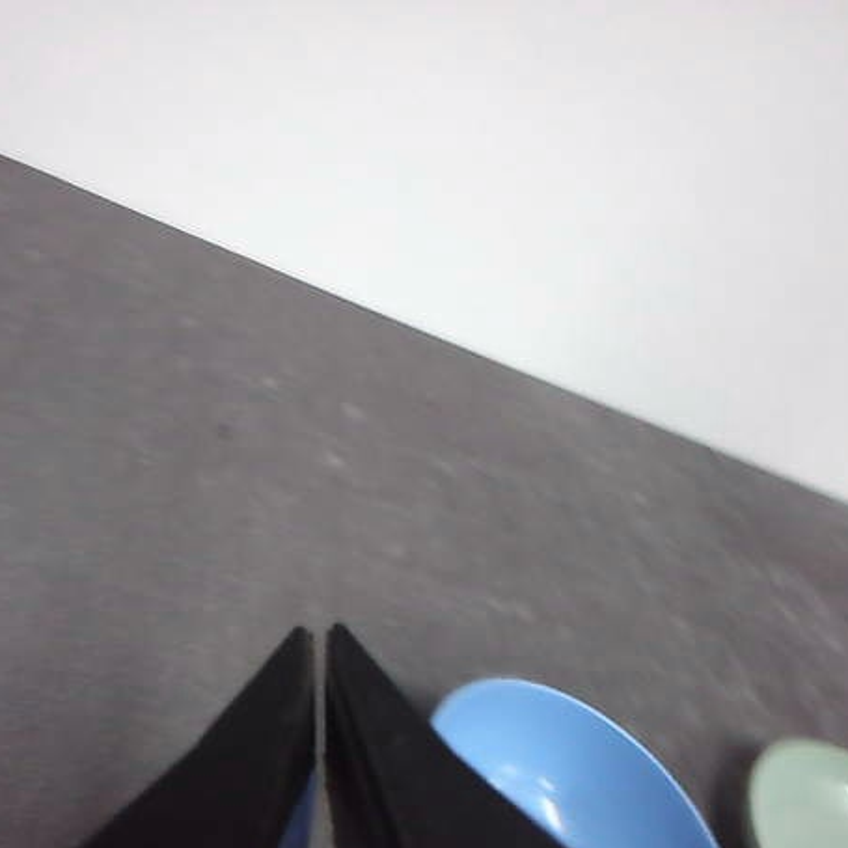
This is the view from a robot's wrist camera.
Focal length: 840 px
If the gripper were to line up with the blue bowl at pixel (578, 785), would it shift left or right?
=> right
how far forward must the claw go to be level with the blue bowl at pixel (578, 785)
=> roughly 19.6 cm
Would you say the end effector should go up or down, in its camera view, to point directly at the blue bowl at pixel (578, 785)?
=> down
